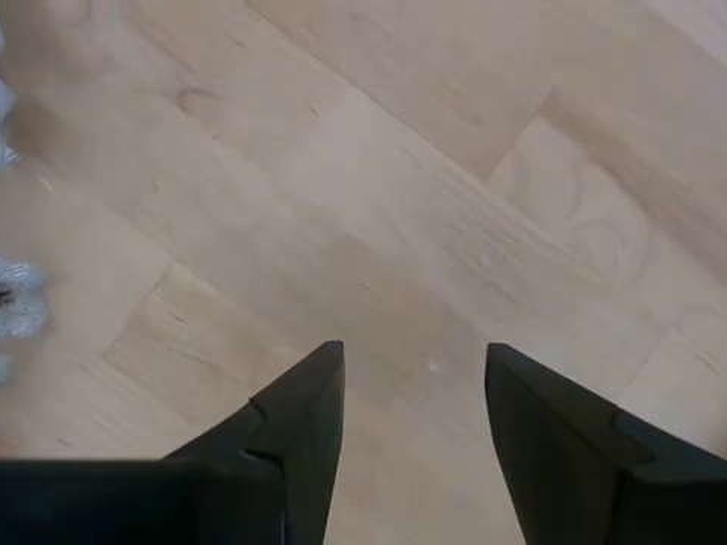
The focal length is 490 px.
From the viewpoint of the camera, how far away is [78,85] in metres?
0.18

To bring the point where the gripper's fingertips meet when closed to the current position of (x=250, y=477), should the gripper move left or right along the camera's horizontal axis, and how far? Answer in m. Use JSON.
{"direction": "left", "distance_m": 0.023}

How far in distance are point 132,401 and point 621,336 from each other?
0.19 meters

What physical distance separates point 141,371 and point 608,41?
22.0 cm

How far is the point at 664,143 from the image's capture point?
187 mm

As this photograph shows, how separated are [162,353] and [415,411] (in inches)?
3.90

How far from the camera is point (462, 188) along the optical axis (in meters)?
0.19

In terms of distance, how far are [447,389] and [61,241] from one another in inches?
6.21

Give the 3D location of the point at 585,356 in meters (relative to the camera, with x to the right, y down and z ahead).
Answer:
(0.087, 0.033, 0.187)

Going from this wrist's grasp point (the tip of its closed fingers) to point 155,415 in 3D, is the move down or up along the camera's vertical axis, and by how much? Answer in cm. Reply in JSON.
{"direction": "down", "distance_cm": 3.6}

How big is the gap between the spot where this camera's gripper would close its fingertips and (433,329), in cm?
7.9

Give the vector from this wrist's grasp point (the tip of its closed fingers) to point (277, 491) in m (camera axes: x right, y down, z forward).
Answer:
(-0.022, 0.006, -0.054)

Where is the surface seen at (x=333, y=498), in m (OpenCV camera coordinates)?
(-0.011, 0.087, 0.187)

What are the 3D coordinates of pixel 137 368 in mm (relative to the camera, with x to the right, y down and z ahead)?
(-86, 37, 185)

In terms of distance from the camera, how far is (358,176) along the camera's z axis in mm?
186

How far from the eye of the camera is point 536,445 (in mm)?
78

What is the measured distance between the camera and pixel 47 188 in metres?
0.18

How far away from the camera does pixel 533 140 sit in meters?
0.19

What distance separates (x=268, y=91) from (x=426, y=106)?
6.0 centimetres

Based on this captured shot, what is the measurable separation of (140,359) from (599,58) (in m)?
0.21

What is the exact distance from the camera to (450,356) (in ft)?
0.61

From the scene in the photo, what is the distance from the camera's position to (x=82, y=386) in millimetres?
185
